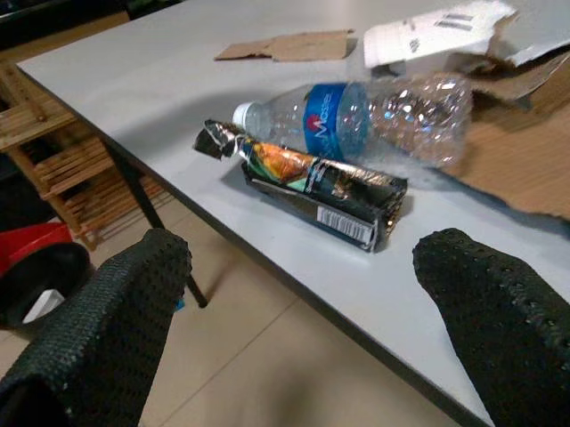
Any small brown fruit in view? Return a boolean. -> false
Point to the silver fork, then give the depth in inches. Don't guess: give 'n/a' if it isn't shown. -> n/a
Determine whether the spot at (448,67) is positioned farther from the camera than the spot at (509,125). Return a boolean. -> true
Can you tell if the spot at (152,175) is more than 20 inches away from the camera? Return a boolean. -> false
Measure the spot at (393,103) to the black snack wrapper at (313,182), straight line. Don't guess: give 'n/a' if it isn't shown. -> Straight line: 2.5 inches.
